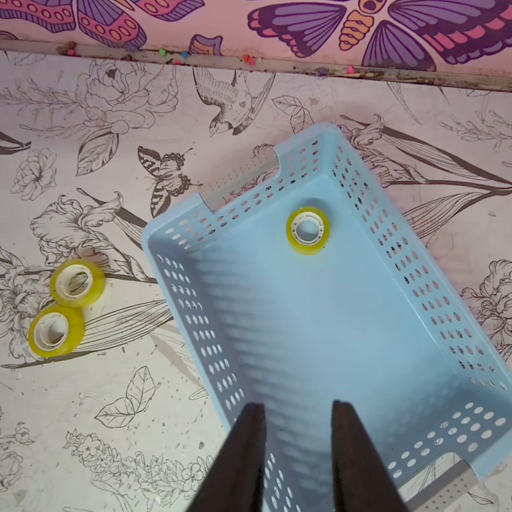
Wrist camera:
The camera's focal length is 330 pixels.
Quick one: lateral offset from the jaws to the blue basket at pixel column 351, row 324?
A: 0.056 meters left B: 0.056 meters right
=> B
Lateral offset direction of the yellow roll at pixel column 59, row 326 relative to the TCP: left or right?
A: left B: right
=> A
Suppose you drive the end effector forward by 0.1 meters. Would you still come up short of the blue basket?
A: Yes B: No
=> A
how far ahead along the gripper direction is the yellow roll at pixel column 59, row 326
A: 0.102 meters B: 0.148 meters C: 0.214 meters
=> C
